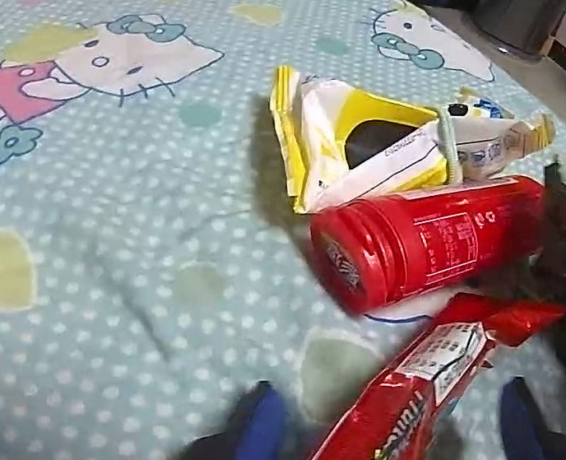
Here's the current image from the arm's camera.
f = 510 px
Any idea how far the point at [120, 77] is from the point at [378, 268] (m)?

0.138 metres

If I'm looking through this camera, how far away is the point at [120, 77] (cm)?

19.9 centimetres

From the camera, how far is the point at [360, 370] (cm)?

13.1 centimetres

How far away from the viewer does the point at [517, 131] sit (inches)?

6.6 inches

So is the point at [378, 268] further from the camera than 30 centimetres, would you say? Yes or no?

No

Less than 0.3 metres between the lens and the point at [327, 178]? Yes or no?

Yes

